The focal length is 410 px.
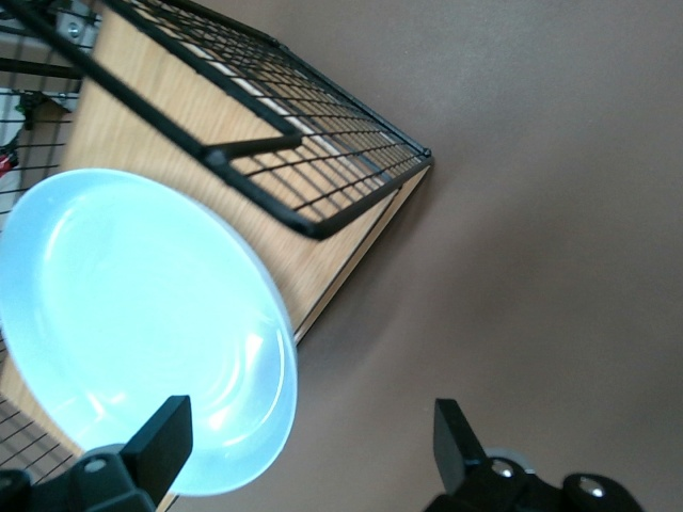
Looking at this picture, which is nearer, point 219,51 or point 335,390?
point 219,51

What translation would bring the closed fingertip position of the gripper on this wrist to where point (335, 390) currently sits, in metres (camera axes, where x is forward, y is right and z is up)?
(0.248, 0.002, -0.073)

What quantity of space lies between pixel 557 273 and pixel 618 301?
48 millimetres

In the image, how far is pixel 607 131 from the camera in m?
0.28

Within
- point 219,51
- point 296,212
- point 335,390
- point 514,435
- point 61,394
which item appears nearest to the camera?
point 296,212

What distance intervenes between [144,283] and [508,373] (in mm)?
294

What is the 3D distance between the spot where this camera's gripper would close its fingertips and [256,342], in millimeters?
61

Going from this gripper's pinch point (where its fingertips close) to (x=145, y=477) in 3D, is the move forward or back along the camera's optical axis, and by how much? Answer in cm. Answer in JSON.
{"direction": "back", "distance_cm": 4.9}

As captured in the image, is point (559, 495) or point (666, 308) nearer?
point (559, 495)

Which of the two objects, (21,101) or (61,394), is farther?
(21,101)

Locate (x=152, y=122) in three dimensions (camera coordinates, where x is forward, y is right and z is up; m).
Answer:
(0.089, -0.042, 0.029)

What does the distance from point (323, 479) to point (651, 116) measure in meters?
0.45

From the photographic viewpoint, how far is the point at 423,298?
1.166 feet

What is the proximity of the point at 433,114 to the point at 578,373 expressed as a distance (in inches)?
9.40

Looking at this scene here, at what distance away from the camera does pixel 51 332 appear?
9.71 inches

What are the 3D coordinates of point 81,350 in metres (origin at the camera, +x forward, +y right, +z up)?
(0.248, -0.159, -0.056)

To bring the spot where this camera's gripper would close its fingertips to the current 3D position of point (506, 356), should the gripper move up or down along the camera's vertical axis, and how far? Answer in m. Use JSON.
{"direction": "down", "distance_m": 0.024}

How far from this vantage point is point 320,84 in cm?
30.3

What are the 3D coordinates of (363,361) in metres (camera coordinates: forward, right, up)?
(0.392, 0.018, -0.098)

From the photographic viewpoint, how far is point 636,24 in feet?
0.84

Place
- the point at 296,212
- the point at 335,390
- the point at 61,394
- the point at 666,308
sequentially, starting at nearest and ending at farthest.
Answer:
the point at 296,212
the point at 61,394
the point at 666,308
the point at 335,390

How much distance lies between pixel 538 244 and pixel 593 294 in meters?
0.06

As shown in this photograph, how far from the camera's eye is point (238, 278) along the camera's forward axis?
0.20 metres

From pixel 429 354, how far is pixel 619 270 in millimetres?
163

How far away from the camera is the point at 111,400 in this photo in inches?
10.00

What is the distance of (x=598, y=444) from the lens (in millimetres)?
347

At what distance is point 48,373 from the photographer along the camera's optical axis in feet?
0.82
